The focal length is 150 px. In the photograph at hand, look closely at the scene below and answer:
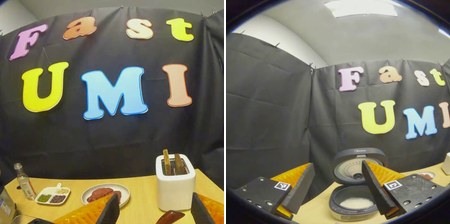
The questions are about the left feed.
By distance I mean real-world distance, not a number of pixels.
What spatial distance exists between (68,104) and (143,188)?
656 millimetres

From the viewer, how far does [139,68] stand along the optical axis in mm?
890

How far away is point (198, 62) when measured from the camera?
34.21 inches

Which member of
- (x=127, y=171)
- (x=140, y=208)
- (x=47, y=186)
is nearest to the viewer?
(x=140, y=208)

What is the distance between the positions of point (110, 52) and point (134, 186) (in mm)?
879

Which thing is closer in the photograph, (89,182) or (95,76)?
(89,182)

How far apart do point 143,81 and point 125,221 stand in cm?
81.5

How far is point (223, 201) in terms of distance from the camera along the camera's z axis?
31.9 cm

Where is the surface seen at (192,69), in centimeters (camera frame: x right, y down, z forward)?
(50.4, -34.1, 86.7)

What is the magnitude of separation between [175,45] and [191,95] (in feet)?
1.387

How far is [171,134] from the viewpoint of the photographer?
855mm

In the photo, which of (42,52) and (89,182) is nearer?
(89,182)

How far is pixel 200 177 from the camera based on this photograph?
0.546 m

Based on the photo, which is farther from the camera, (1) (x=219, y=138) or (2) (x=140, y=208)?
(1) (x=219, y=138)

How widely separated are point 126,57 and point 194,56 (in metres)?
0.463

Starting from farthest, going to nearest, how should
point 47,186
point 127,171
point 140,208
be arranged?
point 127,171, point 47,186, point 140,208

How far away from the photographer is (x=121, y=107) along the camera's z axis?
0.875 metres

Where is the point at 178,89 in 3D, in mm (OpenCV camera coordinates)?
(402, -168, 864)

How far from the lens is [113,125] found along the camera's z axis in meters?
0.874

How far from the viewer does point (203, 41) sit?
871 millimetres

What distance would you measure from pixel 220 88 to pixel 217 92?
0.039m

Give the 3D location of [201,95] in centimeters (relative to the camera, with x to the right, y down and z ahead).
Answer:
(55.5, -13.6, 83.5)

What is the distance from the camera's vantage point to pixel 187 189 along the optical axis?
35.3 centimetres
